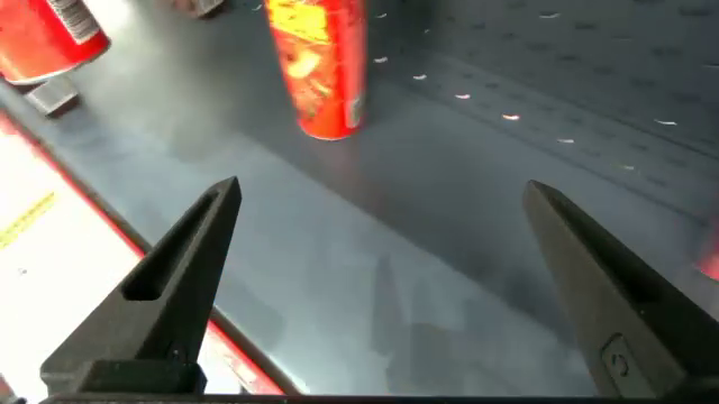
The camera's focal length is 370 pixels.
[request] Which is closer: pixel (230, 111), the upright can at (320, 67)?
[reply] The upright can at (320, 67).
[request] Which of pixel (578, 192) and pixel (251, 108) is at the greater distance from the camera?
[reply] Pixel (251, 108).
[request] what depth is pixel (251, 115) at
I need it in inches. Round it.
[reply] ~16 inches.
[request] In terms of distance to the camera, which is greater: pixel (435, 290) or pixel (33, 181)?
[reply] Pixel (33, 181).
